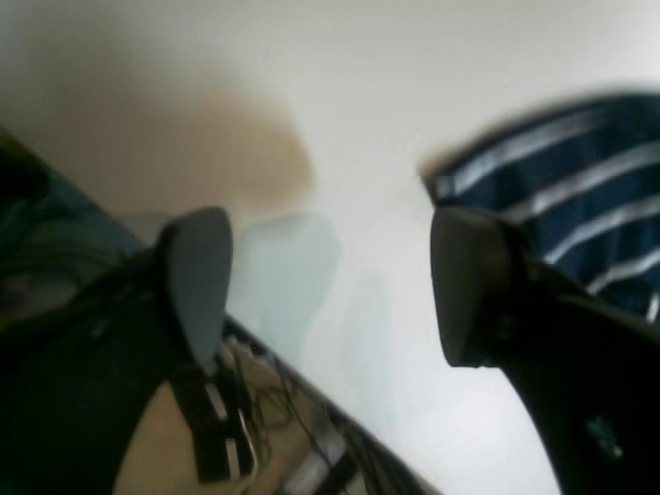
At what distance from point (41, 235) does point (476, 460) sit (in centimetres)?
20.6

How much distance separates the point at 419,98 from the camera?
16.8cm

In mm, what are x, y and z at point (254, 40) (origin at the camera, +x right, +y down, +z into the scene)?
(-31, -84, 154)

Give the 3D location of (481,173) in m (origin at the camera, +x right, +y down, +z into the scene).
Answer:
(0.071, -0.034, 0.172)

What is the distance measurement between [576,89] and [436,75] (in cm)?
7.8

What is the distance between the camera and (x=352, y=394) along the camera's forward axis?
0.17m

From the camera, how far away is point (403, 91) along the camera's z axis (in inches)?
6.56

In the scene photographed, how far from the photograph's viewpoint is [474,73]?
0.17m

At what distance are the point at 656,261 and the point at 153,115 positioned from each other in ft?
0.81

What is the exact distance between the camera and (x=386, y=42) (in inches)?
6.46

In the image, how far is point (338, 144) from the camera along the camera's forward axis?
0.16 m

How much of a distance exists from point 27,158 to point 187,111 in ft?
0.19

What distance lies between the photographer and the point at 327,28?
0.16m

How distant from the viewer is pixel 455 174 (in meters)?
0.17

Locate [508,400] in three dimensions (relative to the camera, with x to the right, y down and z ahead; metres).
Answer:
(0.089, 0.076, 0.182)

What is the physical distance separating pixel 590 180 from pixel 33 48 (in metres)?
0.24

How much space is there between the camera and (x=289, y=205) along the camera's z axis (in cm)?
15.7

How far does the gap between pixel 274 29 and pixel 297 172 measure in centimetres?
5.9
